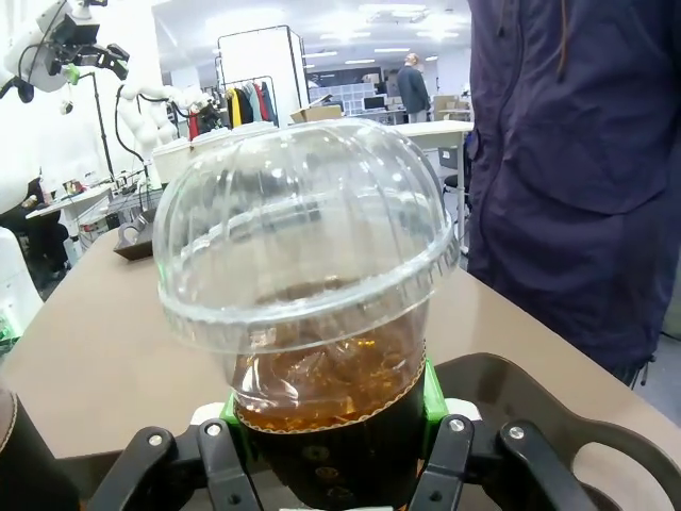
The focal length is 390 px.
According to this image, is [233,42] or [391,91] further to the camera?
[391,91]

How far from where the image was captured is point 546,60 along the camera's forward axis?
341 millimetres

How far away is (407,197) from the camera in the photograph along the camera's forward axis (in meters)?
0.092

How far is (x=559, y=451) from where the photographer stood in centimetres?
18.2

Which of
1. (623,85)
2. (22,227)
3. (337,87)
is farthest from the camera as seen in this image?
(337,87)

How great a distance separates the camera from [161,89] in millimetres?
2057

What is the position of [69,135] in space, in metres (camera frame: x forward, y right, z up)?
(1.976, -1.779, 0.855)

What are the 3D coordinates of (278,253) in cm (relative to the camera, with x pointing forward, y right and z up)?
(8.6, -1.4, 0.3)

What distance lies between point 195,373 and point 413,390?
0.873 feet

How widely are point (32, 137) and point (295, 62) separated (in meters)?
3.521

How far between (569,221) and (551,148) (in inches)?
3.40

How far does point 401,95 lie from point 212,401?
6125mm

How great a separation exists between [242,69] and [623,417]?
5131 millimetres

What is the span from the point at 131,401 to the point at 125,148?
2362 mm

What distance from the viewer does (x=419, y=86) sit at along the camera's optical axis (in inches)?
215.26

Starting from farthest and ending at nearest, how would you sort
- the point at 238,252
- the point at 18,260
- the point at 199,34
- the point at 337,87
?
1. the point at 337,87
2. the point at 199,34
3. the point at 18,260
4. the point at 238,252

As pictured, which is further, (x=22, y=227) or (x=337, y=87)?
(x=337, y=87)

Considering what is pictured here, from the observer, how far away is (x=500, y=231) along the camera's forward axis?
460 mm

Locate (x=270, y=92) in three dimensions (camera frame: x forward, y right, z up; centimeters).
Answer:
(408.6, -81.3, 200.6)

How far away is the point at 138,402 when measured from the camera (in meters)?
0.281

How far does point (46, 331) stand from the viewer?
1.350 feet

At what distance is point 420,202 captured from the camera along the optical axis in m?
0.094

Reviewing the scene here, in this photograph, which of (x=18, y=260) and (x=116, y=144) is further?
(x=116, y=144)
